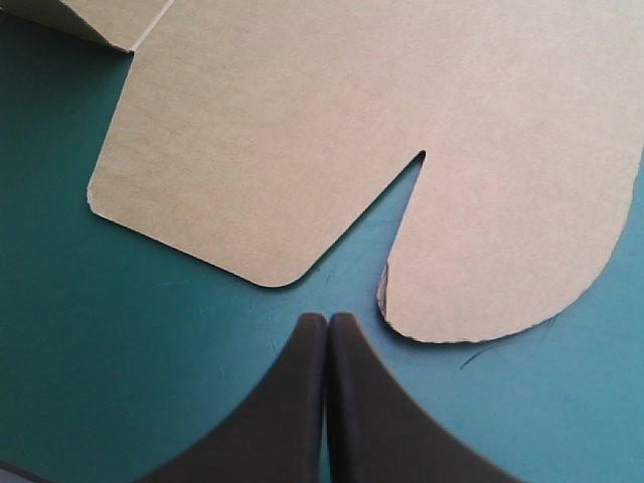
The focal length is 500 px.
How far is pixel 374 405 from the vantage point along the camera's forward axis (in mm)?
79

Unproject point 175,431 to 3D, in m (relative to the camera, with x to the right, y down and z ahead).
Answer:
(-0.060, 0.089, 0.208)

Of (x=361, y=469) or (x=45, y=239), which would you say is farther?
(x=45, y=239)

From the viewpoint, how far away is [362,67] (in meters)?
0.265

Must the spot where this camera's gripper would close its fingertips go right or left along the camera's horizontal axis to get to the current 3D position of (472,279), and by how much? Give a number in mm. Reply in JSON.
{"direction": "right", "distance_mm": 67}

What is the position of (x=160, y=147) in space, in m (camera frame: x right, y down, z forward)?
(-0.083, -0.037, 0.259)

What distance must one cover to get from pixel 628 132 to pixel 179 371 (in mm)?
236

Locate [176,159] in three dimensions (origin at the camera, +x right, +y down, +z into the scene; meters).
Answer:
(-0.074, -0.030, 0.256)

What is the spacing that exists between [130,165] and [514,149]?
192 millimetres

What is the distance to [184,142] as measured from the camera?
26.0 centimetres

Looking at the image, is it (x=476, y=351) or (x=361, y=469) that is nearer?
(x=361, y=469)

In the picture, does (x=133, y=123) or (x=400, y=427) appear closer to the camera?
(x=400, y=427)

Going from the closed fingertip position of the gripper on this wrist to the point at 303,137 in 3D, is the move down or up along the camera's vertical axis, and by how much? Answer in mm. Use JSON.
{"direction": "up", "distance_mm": 74}

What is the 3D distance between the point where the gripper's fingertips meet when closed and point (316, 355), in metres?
0.027

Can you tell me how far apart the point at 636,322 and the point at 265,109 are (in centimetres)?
20.0

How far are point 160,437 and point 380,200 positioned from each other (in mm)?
143

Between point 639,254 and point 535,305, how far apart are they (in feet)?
0.184

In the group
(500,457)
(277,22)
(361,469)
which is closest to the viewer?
(361,469)

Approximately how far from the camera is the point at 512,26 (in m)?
0.268

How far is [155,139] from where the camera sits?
26.1 centimetres

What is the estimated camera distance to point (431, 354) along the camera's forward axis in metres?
0.214

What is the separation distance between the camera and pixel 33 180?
25.7 cm

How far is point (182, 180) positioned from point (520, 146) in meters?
0.167

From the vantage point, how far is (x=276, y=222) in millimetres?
240

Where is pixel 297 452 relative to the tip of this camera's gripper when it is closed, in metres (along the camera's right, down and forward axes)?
(-0.004, -0.002, -0.057)

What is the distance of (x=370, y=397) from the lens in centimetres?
8.2

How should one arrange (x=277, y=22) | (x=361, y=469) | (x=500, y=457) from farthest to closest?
1. (x=277, y=22)
2. (x=500, y=457)
3. (x=361, y=469)
